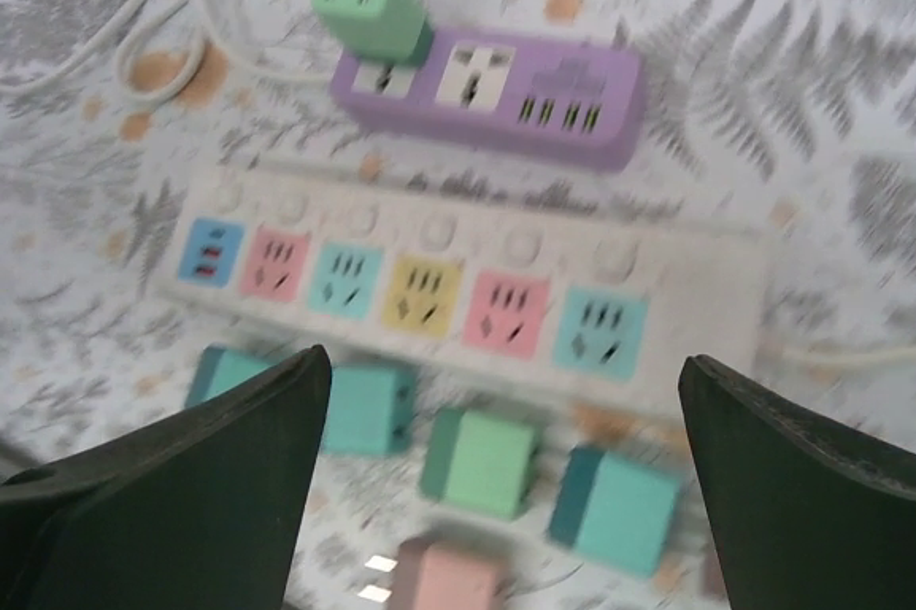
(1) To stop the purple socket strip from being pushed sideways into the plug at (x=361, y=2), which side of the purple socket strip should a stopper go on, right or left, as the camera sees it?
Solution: left
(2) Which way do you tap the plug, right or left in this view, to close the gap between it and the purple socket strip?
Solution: right
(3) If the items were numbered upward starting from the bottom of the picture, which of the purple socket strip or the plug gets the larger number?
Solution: the plug
